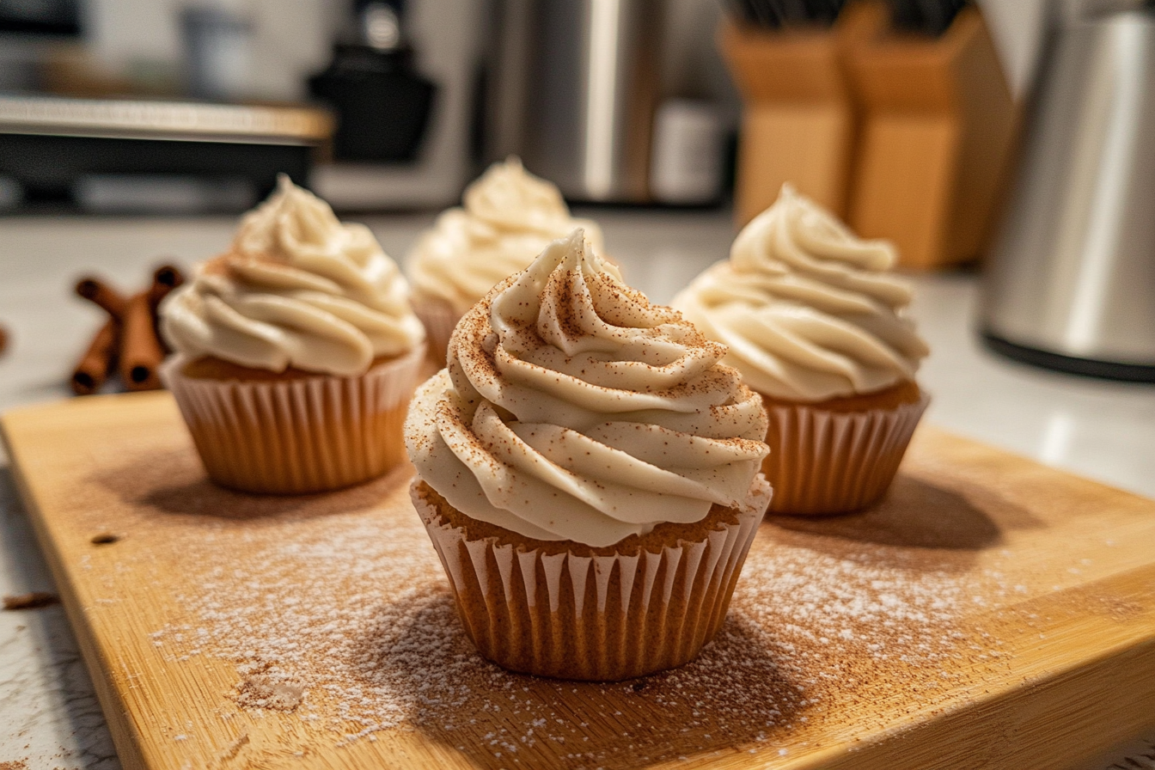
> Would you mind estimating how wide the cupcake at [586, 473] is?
7.6 centimeters
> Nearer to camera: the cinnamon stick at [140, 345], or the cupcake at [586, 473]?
the cupcake
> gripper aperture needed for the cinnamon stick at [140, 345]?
1.3 centimeters
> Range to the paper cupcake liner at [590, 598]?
31.7 centimeters
